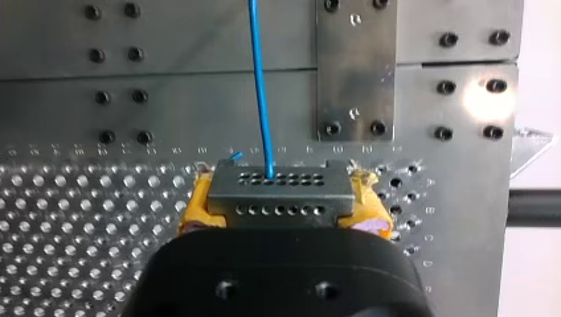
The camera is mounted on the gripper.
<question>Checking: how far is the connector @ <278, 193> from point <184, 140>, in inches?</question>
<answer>7.8</answer>
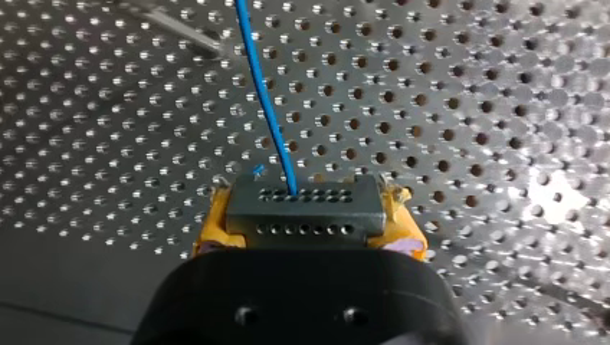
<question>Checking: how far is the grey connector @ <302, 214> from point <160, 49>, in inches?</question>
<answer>9.3</answer>
